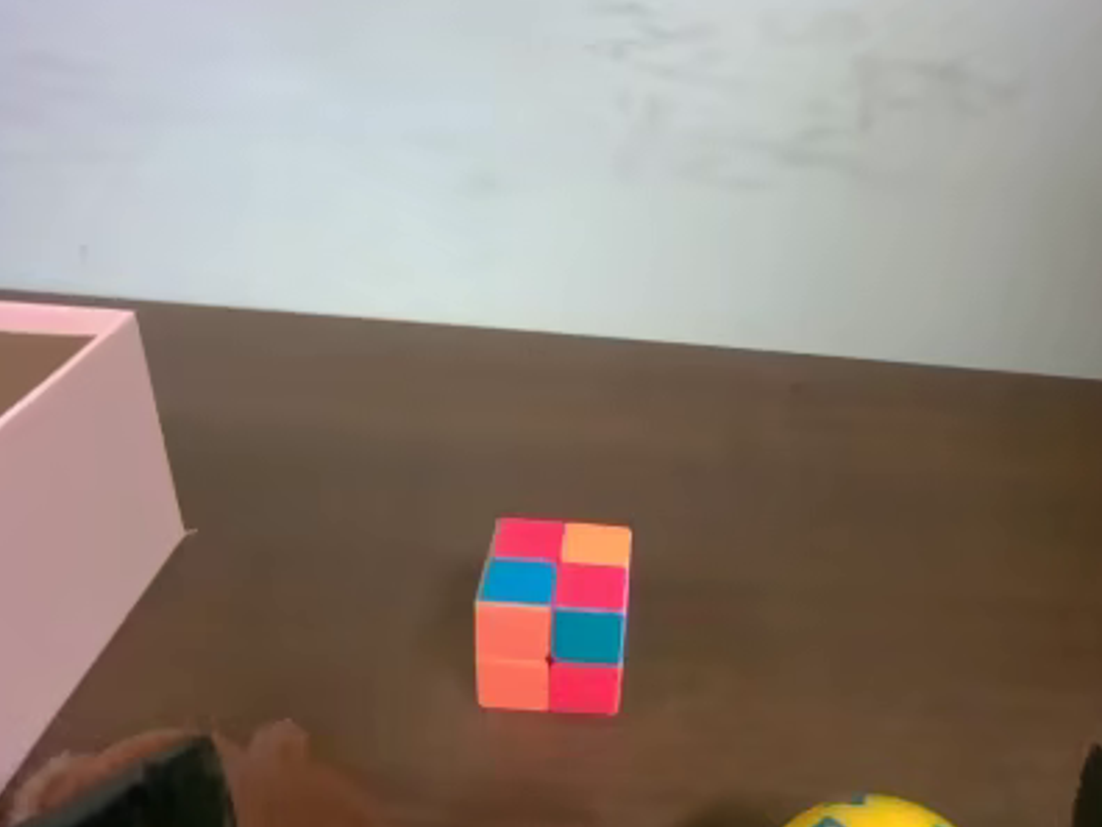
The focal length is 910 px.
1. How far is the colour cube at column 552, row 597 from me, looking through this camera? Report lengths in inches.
12.1 inches
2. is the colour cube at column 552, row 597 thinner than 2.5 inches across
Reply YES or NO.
YES
